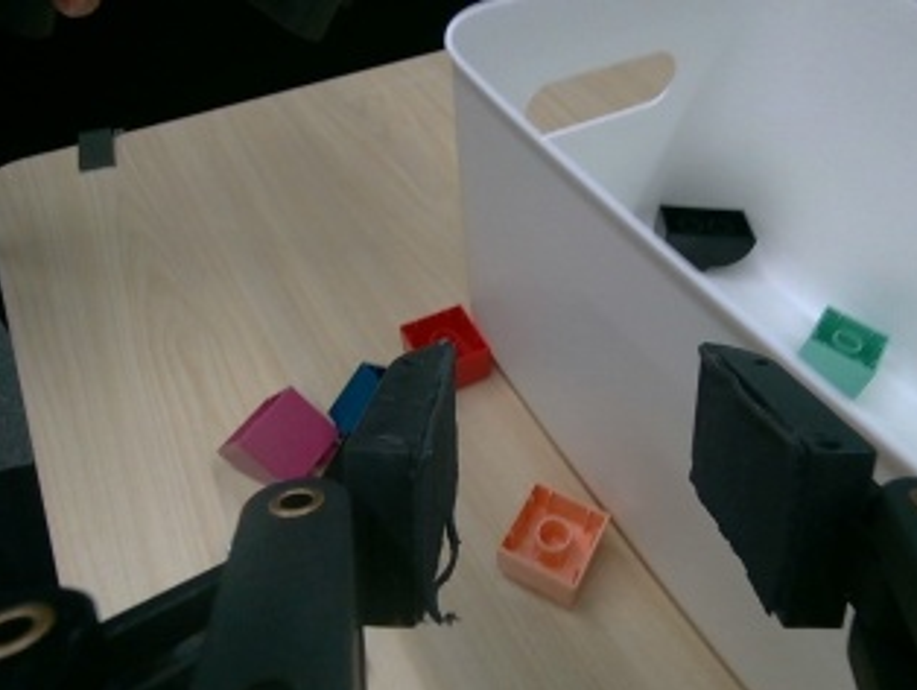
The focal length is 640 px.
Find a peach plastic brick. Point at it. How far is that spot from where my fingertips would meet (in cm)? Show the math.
Where the fingertips would meet: pixel (571, 387), depth ≈ 11.2 cm
Peach plastic brick: pixel (547, 548), depth ≈ 22.8 cm
Forward = object depth - fingertip depth = 22.8 - 11.2 = 11.6 cm
Right of the fingertips ≈ 0.1 cm
Down from the fingertips ≈ 6.4 cm
Total distance = sqrt(forward^2 + right^2 + down^2) = sqrt(11.6^2 + 0.1^2 + 6.4^2) = 13.2 cm
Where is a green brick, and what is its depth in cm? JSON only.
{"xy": [842, 349], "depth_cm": 28.9}
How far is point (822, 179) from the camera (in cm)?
30.3
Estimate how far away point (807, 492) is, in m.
0.07
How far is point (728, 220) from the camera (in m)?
0.34
